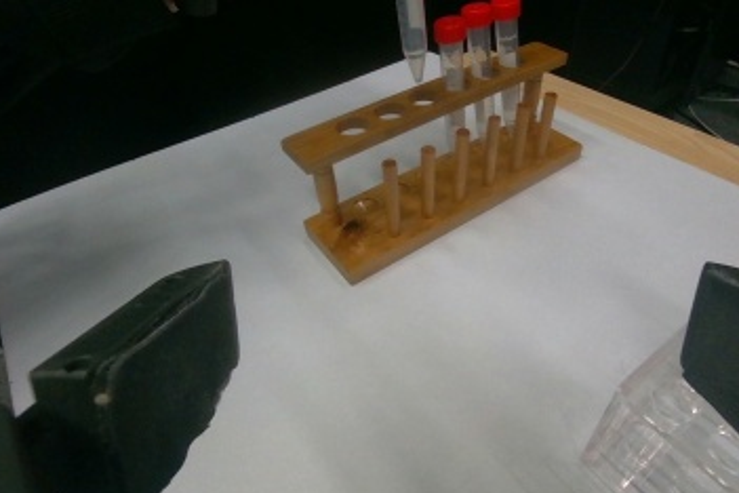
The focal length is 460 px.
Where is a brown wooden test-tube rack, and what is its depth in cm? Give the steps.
Pixel: (367, 228)
Opposite edges: (321, 210), (550, 118)
Span in pixels = √((550 - 321)² + (210 - 118)²) = 247 px
Real span ≈ 19.2 cm
Depth = focal length × real span / span in pixels = 460 × 19.2 / 247 = 35.8 cm
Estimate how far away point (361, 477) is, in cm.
22.5
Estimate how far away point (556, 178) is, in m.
0.39
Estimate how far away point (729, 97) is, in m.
1.67
